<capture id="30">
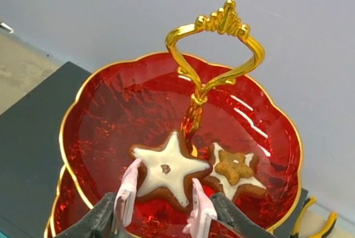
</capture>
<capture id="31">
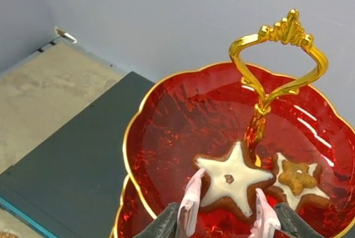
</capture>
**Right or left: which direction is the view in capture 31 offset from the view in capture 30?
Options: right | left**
left

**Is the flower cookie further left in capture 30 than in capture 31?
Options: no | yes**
yes

